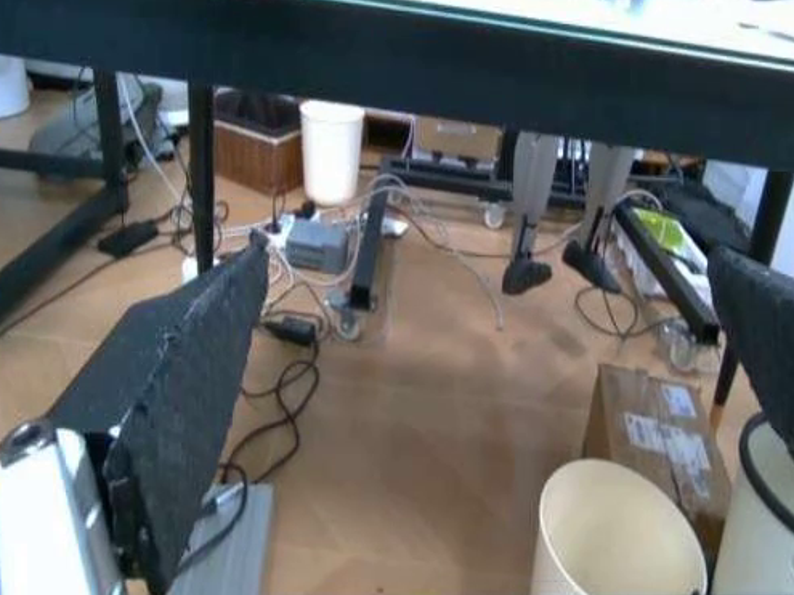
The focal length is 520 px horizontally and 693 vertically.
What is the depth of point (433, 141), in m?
2.248
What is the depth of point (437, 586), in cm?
92.7
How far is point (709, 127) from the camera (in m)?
0.275
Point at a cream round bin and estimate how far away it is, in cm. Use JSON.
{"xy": [615, 538], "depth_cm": 82.4}
